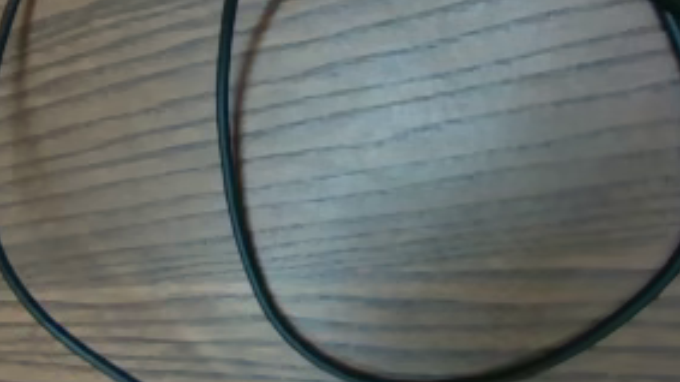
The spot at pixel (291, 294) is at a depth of 11.5 in.
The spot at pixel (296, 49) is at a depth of 11.4 in.
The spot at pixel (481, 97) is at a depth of 11.1 in.
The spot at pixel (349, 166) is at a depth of 11.3 in.
